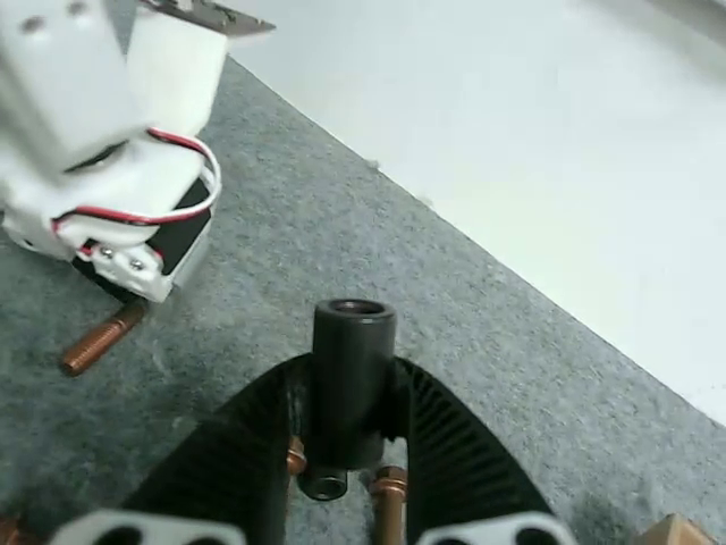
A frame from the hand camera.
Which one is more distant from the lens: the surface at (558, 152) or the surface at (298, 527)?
The surface at (558, 152) is further away.
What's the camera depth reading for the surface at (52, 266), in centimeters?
Close to 24.2 cm.
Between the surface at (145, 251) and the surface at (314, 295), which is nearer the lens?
That's the surface at (145, 251).
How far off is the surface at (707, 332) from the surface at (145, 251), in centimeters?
approx 41.6 cm
